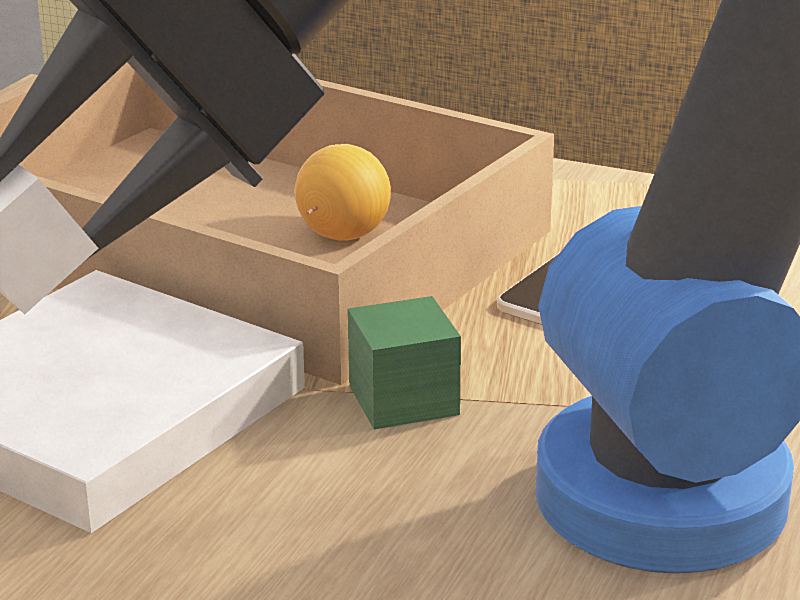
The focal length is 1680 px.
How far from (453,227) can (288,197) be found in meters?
0.21

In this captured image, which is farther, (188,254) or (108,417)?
(188,254)

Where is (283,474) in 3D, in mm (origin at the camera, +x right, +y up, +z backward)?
(-65, -97, -934)

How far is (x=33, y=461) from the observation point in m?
0.89

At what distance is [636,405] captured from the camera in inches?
31.53

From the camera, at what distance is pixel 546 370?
3.390 ft

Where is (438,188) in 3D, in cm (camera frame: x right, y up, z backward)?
(2.8, 8.2, -124.0)

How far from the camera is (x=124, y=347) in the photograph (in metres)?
0.99

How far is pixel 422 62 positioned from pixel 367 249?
0.65m

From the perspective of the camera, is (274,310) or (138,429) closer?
(138,429)

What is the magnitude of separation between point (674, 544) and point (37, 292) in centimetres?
34.1

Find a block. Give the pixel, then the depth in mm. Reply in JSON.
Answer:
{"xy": [404, 362], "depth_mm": 959}

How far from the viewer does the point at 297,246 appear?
3.883ft

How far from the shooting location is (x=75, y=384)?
95.7 centimetres

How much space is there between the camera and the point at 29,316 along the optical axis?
1030 millimetres

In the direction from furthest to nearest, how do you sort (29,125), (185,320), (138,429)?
1. (185,320)
2. (138,429)
3. (29,125)

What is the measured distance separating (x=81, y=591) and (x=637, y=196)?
1.920ft

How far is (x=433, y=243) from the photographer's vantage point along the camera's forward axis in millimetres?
1070
